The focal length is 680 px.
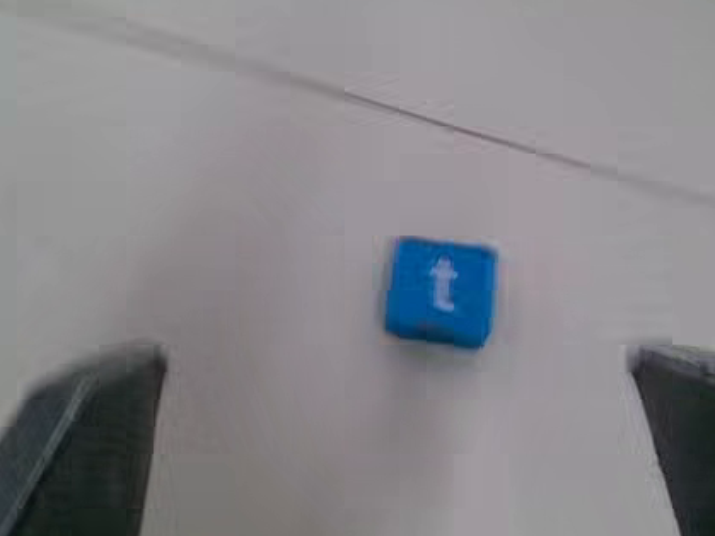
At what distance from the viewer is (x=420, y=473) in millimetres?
159

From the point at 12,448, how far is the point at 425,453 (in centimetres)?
11.5

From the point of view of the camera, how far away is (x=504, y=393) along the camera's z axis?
172mm

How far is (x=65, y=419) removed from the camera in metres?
0.066

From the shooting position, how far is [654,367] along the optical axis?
94mm

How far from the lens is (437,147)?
0.722 ft

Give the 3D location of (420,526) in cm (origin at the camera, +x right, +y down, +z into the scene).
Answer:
(1.5, 6.0, 15.2)

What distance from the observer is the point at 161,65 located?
9.13 inches

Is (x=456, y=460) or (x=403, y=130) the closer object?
(x=456, y=460)

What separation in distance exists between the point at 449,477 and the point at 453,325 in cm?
3.9

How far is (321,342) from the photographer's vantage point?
0.178 metres

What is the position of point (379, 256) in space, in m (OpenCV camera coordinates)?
(0.006, -0.003, 0.195)

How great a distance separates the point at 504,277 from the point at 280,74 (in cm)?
10.5

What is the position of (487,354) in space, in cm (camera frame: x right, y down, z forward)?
(3.4, 2.3, 17.8)

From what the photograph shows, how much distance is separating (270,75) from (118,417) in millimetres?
176

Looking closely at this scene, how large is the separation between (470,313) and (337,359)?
37mm

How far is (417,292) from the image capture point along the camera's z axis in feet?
0.592

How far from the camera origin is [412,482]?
0.518 ft

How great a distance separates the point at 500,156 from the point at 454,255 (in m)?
0.051
